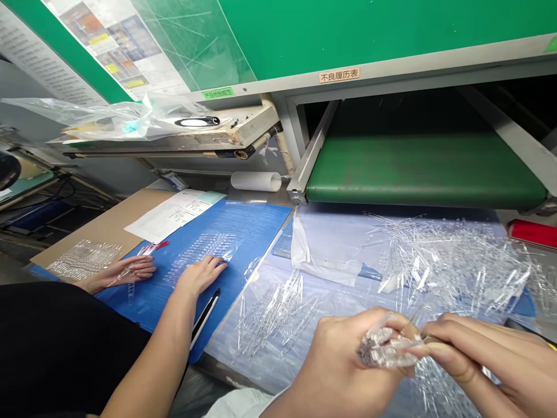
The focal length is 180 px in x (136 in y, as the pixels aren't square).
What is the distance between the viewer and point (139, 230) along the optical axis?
0.686 m

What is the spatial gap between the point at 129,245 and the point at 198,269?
2.584ft

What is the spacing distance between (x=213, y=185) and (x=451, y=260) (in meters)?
0.822

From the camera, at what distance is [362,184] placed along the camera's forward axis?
39.1cm

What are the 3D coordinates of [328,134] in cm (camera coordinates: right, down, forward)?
(16.9, -33.0, 60.4)

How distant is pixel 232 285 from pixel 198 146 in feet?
1.378

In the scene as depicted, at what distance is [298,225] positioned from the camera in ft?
1.681

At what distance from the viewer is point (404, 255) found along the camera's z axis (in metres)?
0.365

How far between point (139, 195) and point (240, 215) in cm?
61.8

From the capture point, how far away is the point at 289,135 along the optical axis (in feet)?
1.729

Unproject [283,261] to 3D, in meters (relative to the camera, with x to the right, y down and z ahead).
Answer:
(0.013, 0.169, 0.445)

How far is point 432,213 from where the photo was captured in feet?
1.438

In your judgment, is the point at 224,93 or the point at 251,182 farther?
the point at 251,182

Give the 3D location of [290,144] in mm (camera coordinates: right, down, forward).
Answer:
(36, -253, 545)

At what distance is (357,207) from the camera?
518 millimetres

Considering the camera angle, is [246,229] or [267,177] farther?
[267,177]

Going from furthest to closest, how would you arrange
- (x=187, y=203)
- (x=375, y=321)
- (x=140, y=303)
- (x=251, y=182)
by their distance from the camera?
(x=187, y=203) > (x=251, y=182) > (x=140, y=303) > (x=375, y=321)

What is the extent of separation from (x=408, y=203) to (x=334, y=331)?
353 mm

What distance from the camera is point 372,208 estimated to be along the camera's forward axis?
19.73 inches

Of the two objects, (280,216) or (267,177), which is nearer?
(280,216)

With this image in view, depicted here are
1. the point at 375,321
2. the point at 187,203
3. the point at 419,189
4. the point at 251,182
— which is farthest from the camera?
the point at 187,203

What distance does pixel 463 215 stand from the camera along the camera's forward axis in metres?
0.411

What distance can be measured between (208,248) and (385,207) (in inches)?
20.98
